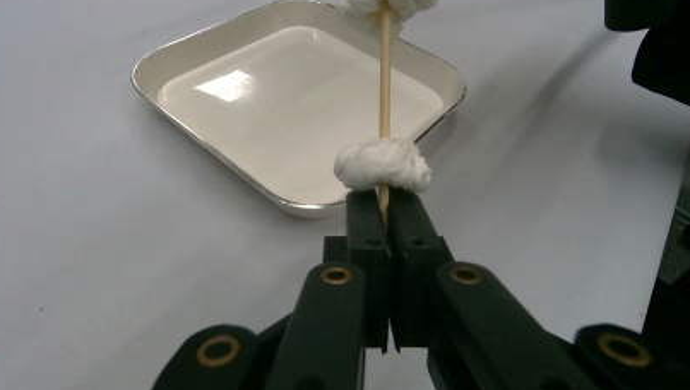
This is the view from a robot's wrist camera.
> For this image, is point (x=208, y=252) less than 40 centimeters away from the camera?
yep
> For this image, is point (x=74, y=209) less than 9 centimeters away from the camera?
nope
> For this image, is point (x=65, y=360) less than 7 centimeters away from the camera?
nope
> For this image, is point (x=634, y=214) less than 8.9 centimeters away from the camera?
nope
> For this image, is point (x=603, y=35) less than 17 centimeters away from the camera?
nope
